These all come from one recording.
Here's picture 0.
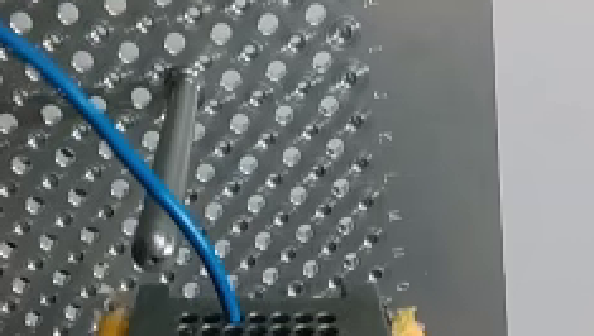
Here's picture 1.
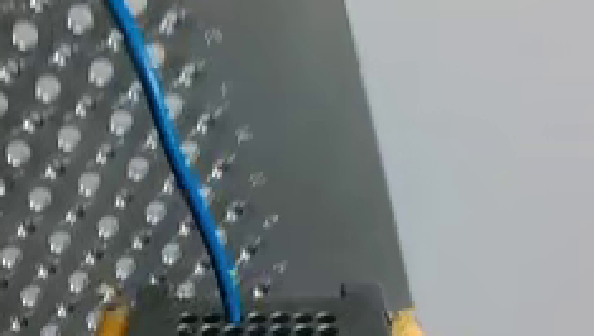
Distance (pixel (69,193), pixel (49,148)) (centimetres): 2.0
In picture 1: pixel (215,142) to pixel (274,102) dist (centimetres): 2.7
